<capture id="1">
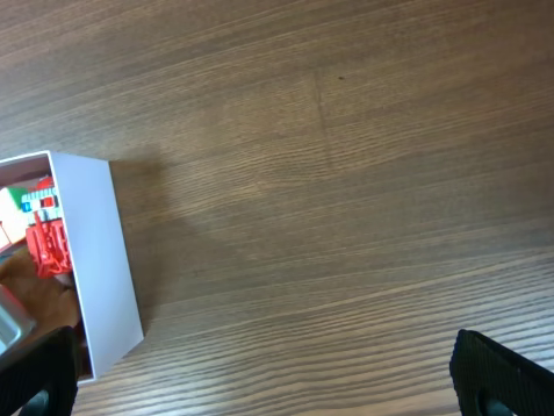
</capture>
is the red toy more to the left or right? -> left
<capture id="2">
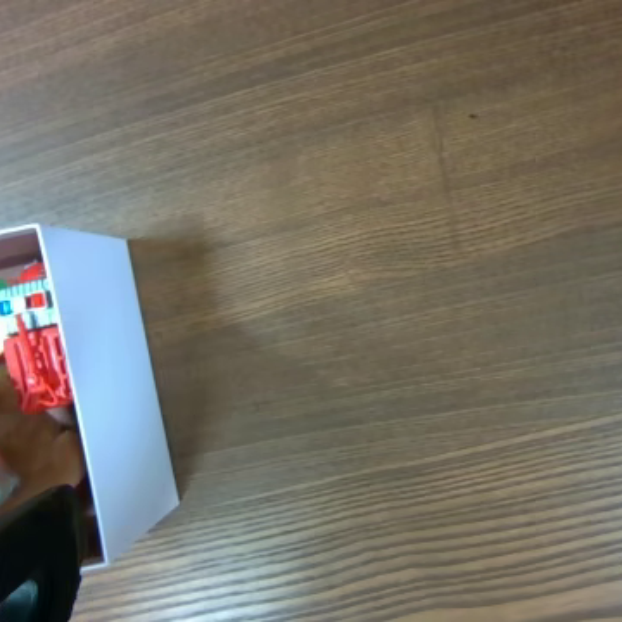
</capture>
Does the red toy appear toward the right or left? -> left
